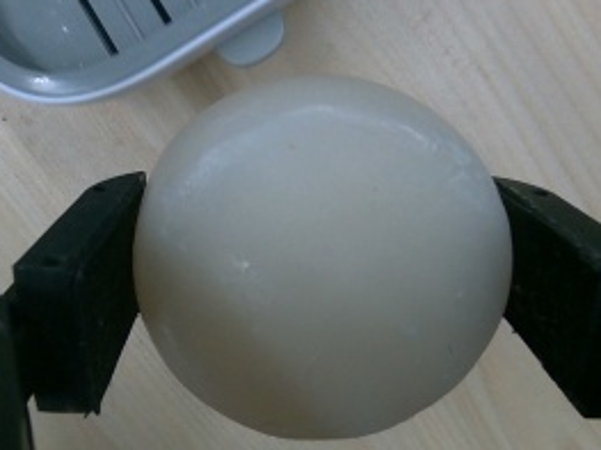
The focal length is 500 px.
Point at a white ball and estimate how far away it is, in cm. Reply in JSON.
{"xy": [325, 243], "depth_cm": 7.8}
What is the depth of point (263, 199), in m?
0.077
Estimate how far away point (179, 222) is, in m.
0.080
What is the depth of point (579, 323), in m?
0.072
